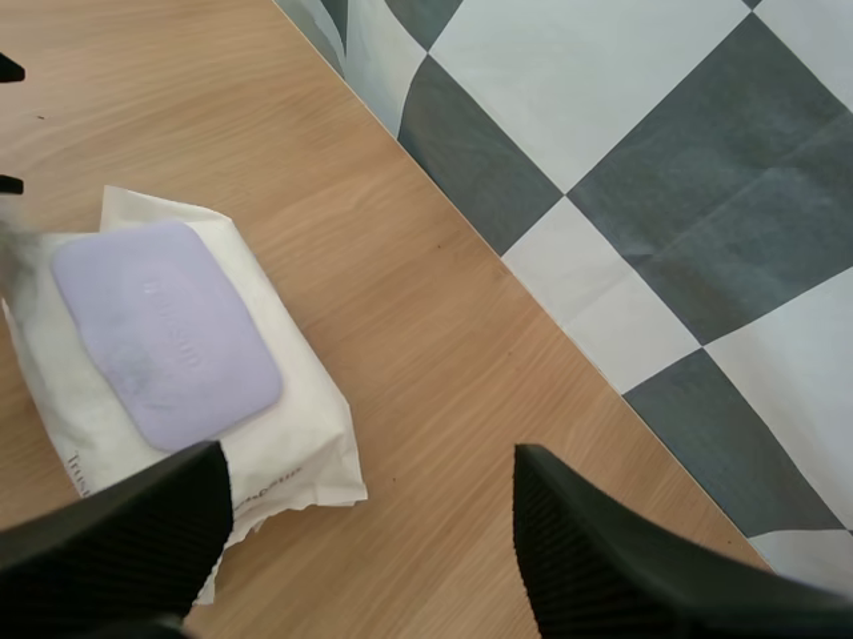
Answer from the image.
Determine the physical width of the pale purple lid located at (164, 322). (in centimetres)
7.2 cm
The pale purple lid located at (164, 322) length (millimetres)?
111 mm
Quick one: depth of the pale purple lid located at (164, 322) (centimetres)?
24.2 cm
